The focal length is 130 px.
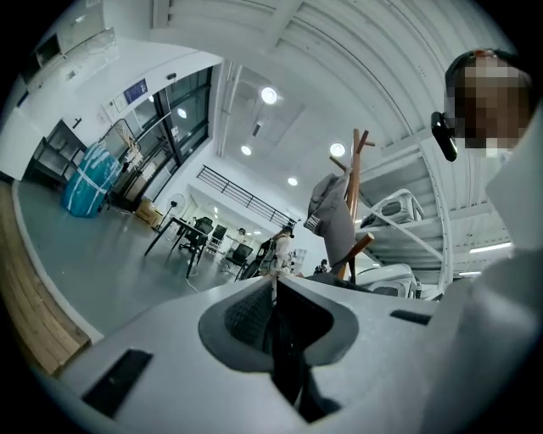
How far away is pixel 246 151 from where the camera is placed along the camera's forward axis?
17.463 feet

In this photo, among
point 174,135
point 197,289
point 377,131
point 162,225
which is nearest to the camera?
point 377,131

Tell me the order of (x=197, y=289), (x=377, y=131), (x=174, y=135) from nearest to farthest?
(x=377, y=131), (x=197, y=289), (x=174, y=135)

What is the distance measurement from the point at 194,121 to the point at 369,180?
17.532 ft

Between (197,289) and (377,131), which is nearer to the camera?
(377,131)

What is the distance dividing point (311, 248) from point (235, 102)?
608.4cm

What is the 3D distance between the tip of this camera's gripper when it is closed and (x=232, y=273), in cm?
400.8

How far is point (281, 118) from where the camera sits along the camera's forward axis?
360.9 centimetres

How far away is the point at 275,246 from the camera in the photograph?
6.625 feet

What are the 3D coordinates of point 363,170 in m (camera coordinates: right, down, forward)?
(0.679, -0.328, 0.825)

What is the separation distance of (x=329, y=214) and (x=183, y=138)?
5.360m

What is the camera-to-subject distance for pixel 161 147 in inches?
108.36

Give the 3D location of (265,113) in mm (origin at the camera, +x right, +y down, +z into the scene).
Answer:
(-281, -3358, 3602)

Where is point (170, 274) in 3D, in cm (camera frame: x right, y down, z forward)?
(-144.0, 84.8, 141.6)

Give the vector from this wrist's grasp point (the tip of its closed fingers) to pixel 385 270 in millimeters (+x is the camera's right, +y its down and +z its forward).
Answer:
(535, 223, 363)

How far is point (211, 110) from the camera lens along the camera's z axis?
11.796ft

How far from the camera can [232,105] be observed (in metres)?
3.567

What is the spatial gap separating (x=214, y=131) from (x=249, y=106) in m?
1.882

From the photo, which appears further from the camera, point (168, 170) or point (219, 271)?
point (168, 170)

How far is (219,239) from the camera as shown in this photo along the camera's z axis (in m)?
4.102

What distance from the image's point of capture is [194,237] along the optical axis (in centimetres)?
306.7

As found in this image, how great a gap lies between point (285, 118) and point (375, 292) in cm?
467.5

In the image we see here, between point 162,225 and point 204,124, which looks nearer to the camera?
point 162,225

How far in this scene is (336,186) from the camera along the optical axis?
306mm

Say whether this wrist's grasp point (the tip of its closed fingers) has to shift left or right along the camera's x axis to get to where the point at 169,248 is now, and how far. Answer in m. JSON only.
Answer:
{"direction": "left", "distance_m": 2.376}

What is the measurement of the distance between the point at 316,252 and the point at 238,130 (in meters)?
5.712

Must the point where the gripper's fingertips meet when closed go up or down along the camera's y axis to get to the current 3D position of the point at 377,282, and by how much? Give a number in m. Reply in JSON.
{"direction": "down", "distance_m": 0.268}
